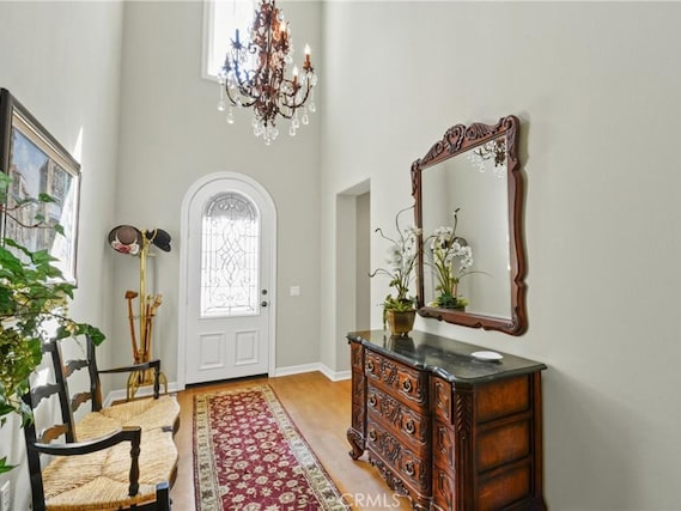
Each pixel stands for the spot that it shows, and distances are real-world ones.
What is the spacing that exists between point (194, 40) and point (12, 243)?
15.1 ft

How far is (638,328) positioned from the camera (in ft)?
4.74

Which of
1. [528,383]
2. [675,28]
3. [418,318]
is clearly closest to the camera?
[675,28]

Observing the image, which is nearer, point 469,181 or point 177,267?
point 469,181

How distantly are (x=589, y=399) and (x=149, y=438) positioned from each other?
7.81 feet

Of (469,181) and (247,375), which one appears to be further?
(247,375)

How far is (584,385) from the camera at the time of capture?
1.64 m

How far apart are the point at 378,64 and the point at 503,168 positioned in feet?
6.89

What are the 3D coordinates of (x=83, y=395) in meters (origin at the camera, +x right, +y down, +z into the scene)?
(-1.65, 0.90, 2.28)

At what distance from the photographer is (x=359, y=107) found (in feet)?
12.6

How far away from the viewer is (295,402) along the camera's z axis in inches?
144

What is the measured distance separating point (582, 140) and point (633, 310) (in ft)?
2.72

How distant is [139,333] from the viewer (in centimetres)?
392

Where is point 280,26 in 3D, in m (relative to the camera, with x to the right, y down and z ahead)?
(-0.44, -1.70, 2.60)

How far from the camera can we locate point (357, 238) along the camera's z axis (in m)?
4.64

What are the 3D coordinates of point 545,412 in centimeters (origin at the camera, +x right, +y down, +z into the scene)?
(108, 83, 180)

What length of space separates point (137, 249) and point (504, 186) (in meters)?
3.59

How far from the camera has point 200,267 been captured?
4198mm

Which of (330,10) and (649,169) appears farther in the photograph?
(330,10)

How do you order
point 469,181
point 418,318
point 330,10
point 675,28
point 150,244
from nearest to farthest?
point 675,28
point 469,181
point 418,318
point 150,244
point 330,10

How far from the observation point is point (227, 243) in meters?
4.36

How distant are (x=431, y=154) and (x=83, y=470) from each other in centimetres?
281

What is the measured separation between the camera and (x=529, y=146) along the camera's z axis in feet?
6.29
